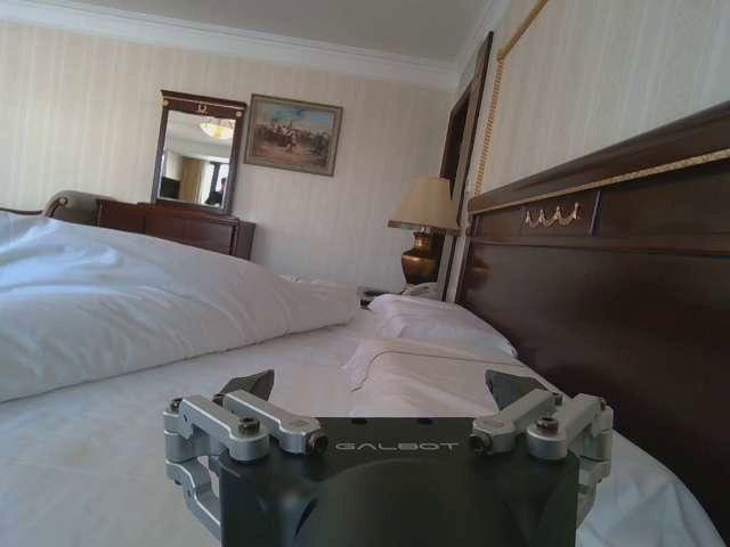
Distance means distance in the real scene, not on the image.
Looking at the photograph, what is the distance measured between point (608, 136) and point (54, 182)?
4416 mm

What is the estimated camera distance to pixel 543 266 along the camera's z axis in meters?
1.257

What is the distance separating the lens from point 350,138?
3.879 metres

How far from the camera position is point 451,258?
2802 mm

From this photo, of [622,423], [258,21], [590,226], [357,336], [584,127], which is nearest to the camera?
[622,423]

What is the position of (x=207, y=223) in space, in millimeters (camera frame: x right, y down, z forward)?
(-1189, -411, 3495)

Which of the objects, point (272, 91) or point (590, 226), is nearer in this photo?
point (590, 226)

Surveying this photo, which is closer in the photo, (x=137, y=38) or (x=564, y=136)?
(x=564, y=136)

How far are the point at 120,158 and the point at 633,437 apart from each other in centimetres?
428.6

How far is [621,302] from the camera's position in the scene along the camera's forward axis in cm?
86.2

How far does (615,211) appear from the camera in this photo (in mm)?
931

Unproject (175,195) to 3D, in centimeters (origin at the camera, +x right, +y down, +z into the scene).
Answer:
(-161.2, -71.1, 390.9)

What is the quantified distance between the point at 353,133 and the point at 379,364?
3287 mm

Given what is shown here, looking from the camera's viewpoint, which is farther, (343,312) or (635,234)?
(343,312)

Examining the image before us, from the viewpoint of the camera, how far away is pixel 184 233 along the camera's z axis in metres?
3.501

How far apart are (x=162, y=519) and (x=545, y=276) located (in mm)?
1079

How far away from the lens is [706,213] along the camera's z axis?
0.677m

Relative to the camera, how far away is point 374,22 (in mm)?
3270

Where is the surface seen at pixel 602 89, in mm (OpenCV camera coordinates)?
(638, -489, 1154)

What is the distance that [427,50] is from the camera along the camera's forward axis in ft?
11.824

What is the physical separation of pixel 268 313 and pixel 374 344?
0.318 metres

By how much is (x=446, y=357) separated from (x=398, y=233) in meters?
3.027

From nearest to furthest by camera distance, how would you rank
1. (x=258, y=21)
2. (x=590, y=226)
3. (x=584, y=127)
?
(x=590, y=226) < (x=584, y=127) < (x=258, y=21)
